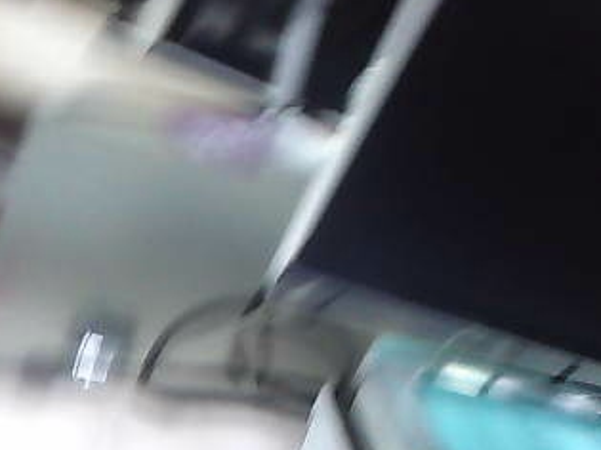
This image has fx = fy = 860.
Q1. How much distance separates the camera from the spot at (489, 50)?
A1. 35.7 centimetres.

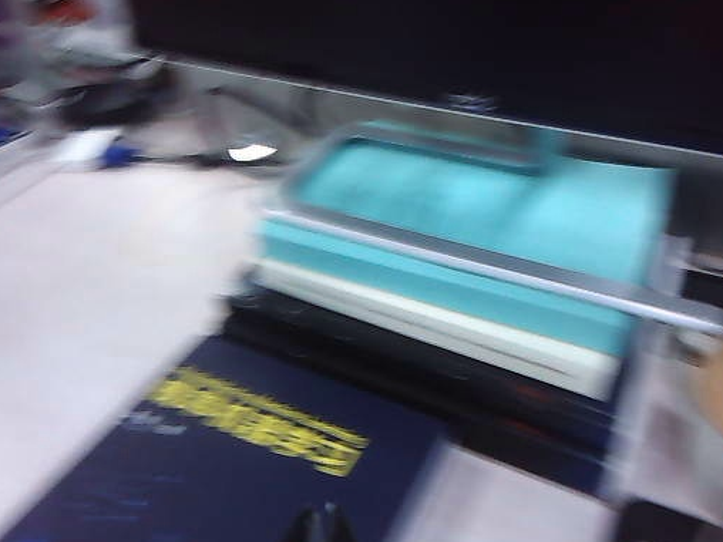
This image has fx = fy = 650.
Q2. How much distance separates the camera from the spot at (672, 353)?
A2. 46.0 centimetres.

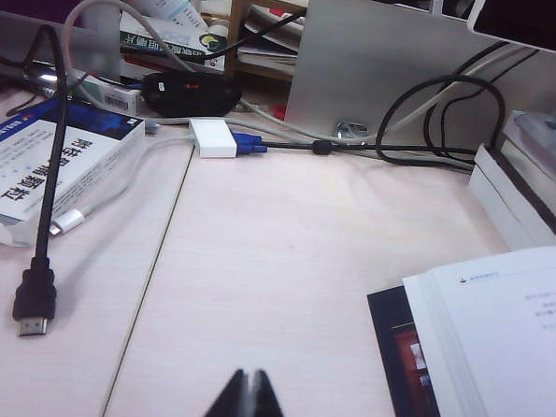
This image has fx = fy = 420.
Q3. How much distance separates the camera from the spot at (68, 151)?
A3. 35.4 centimetres.

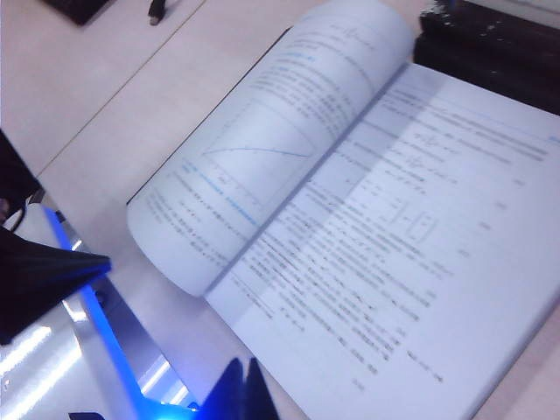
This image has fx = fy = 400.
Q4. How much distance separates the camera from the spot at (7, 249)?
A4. 27.8 centimetres.

